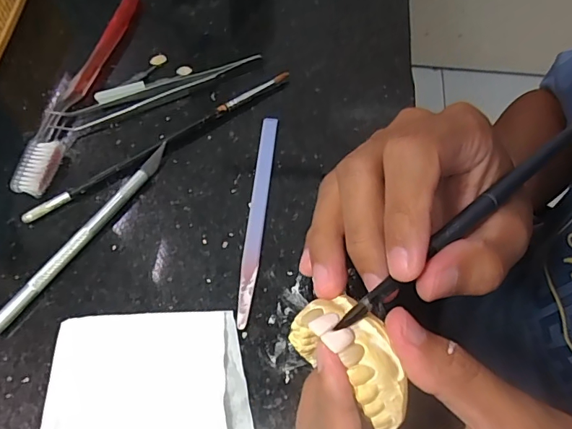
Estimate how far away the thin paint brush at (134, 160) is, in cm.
29.1
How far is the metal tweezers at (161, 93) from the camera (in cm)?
31.0
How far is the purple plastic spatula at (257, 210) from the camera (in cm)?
26.9
